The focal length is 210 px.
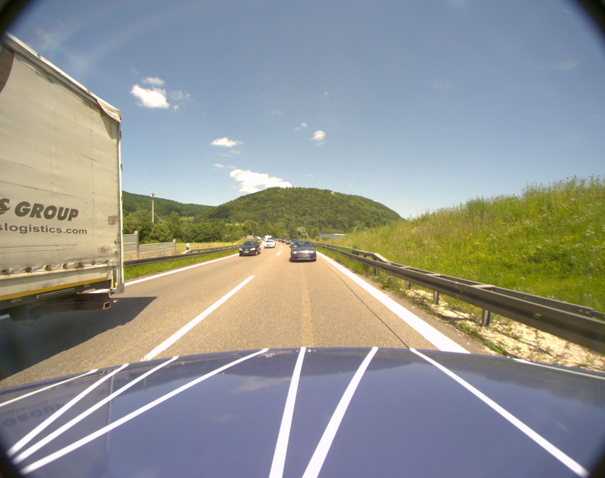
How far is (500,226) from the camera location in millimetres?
9247

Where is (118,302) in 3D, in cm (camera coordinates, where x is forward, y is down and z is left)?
(376, 109, 328)

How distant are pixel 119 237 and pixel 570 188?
47.9ft

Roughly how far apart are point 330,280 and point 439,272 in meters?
4.11

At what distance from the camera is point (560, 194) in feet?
27.8

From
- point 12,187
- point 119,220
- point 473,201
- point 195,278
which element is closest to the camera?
point 12,187

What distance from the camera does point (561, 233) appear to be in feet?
22.6

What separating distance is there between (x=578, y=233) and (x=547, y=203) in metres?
2.65

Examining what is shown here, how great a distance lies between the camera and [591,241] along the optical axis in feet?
18.8

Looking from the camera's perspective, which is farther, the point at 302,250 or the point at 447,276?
the point at 302,250

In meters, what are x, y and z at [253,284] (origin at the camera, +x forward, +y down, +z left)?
(8.06, 1.62, 1.90)

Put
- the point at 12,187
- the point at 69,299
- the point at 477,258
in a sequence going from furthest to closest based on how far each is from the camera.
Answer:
the point at 477,258
the point at 69,299
the point at 12,187

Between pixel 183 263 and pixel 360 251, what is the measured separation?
10684 mm

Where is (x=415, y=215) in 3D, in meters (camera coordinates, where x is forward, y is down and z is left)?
(16.99, -2.08, -8.97)

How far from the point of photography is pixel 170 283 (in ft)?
28.2

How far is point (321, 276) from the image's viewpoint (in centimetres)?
906

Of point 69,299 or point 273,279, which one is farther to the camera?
point 273,279

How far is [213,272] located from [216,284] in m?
3.52

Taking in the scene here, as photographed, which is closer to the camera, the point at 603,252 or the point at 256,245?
the point at 603,252

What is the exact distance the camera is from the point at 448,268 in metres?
8.67

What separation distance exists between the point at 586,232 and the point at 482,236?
9.83 feet

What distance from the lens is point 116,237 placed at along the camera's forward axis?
3.81m

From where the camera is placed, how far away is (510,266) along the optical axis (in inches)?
261
